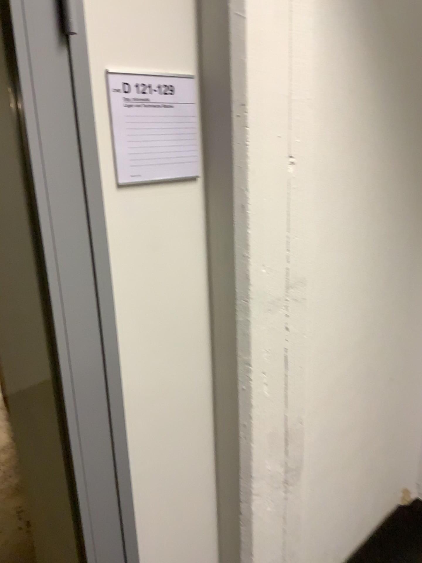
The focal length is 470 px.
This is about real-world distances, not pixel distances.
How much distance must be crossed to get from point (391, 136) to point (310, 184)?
17.4 inches

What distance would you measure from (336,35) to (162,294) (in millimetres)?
783

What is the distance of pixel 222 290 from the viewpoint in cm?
114

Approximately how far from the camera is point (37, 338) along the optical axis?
4.54ft

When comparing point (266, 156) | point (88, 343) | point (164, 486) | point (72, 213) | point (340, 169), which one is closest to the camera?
point (72, 213)

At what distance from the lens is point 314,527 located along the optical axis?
159cm

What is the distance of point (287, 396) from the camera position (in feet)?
4.31

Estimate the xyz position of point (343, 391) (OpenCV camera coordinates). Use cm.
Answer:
(44, 39, 156)

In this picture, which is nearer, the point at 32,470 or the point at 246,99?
the point at 246,99

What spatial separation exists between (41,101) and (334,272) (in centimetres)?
92

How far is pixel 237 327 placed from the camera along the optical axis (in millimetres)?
1135

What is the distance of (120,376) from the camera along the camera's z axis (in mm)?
1047

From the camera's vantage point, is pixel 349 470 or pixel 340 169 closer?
pixel 340 169

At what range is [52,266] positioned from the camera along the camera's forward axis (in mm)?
888

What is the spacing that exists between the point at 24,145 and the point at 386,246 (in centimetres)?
118

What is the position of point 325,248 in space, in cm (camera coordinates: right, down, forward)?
(33, -8, 132)

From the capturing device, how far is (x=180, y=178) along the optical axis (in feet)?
3.47

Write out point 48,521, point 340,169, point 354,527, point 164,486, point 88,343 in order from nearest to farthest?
1. point 88,343
2. point 164,486
3. point 340,169
4. point 48,521
5. point 354,527

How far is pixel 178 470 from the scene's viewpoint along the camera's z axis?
124 cm

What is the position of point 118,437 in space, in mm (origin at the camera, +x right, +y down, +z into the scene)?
(-210, 372, 1073)

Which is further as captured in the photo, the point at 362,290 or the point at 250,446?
the point at 362,290

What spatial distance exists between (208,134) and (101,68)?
0.27 metres

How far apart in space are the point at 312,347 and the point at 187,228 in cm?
55
